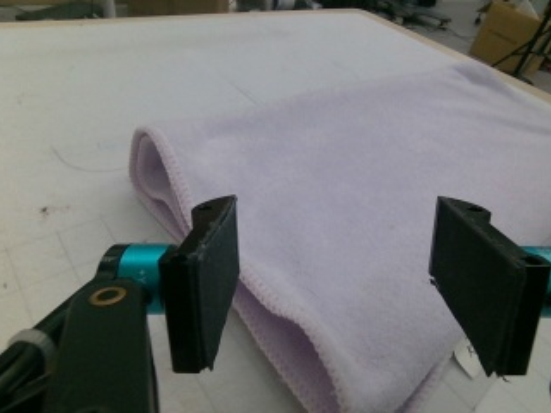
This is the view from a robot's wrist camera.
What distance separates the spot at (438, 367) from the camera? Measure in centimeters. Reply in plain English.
Looking through the camera, the spot at (438, 367) is about 14 centimeters away.
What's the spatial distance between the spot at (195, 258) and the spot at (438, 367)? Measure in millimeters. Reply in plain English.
The straight-line distance between the spot at (195, 258) and the spot at (438, 367) is 120 millimeters.
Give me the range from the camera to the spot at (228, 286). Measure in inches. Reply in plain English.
Along the camera's viewing axis, the spot at (228, 286) is 4 inches out.
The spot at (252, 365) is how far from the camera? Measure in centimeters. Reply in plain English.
The spot at (252, 365) appears at a camera distance of 14 centimeters.
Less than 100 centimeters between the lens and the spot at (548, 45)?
no
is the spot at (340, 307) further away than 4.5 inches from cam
yes
